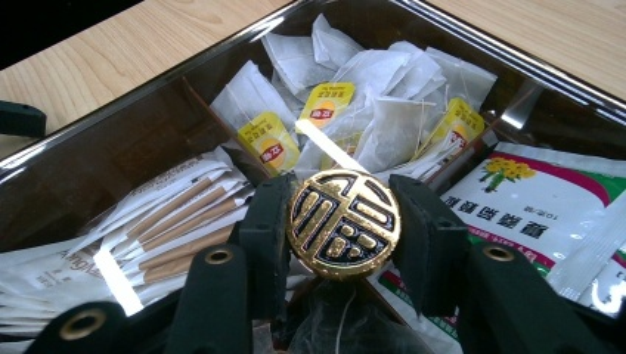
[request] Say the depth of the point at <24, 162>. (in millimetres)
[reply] 140 millimetres
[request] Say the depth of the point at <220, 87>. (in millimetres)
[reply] 184 millimetres
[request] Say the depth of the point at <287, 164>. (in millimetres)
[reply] 166 millimetres
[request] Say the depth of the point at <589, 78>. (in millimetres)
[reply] 219 millimetres
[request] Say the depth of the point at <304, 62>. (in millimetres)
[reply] 181 millimetres
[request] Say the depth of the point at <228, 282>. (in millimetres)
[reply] 59 millimetres
